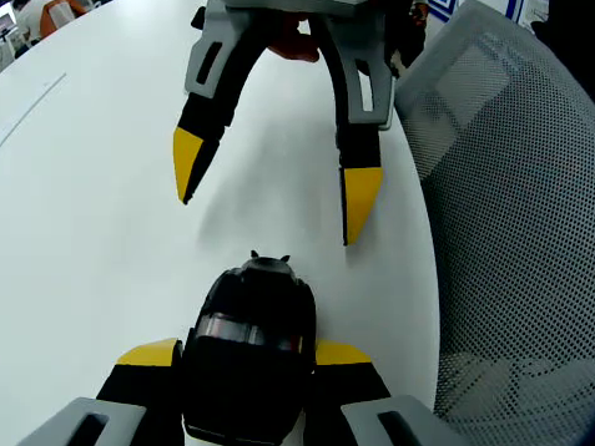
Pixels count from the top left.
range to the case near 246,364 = 7.6 cm
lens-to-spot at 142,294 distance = 15.7 cm
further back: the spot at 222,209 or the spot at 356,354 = The spot at 222,209
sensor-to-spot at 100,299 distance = 14.9 cm
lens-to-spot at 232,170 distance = 21.9 cm
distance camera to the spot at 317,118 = 26.3 cm
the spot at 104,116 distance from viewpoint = 25.0 cm
